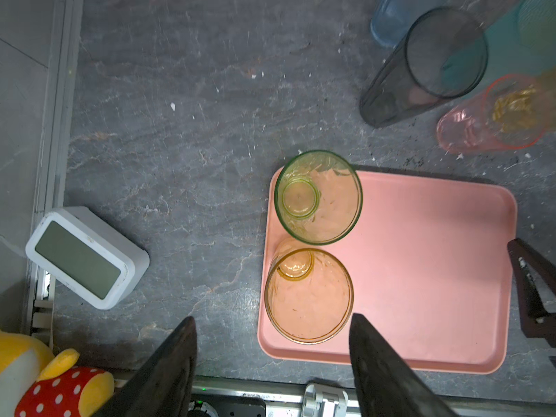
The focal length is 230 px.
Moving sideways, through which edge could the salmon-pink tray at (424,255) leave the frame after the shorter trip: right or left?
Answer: right
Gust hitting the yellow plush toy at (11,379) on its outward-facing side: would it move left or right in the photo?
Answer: right
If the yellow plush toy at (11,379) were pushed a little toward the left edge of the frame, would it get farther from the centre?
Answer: yes
